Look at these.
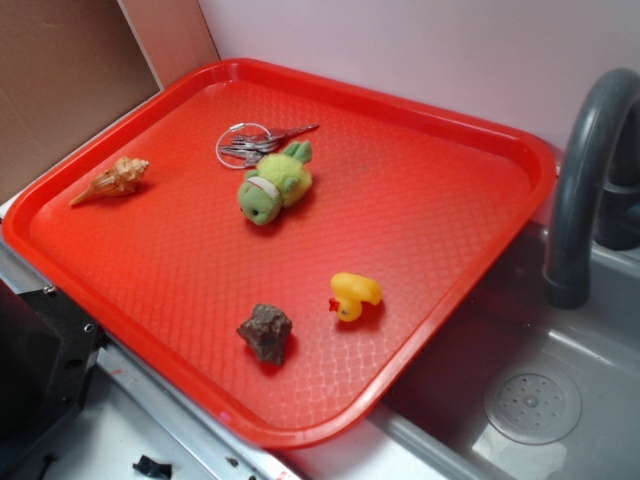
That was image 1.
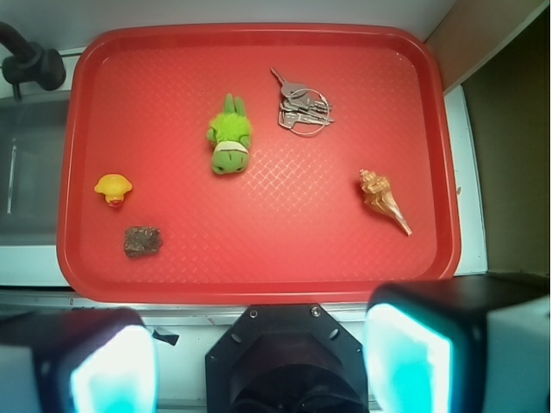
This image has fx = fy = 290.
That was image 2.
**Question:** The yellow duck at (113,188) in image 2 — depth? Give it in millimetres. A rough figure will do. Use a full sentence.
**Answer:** By my estimate, the yellow duck at (113,188) in image 2 is 268 millimetres from the camera.

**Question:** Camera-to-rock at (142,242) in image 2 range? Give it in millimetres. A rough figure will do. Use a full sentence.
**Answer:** The camera sees the rock at (142,242) in image 2 at a depth of 261 millimetres.

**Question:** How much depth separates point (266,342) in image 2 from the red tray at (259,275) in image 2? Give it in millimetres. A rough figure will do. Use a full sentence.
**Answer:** The distance from the camera to the red tray at (259,275) in image 2 minus the distance to point (266,342) in image 2 comes out to 39 millimetres.

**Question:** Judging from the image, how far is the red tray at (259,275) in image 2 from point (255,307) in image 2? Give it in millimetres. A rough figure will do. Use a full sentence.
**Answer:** The straight-line distance between the red tray at (259,275) in image 2 and point (255,307) in image 2 is 31 millimetres.

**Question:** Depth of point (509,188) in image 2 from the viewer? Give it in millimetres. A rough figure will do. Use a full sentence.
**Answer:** By my estimate, point (509,188) in image 2 is 259 millimetres from the camera.

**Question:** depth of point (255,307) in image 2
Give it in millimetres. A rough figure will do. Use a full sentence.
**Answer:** The distance from the camera to point (255,307) in image 2 is 264 millimetres.

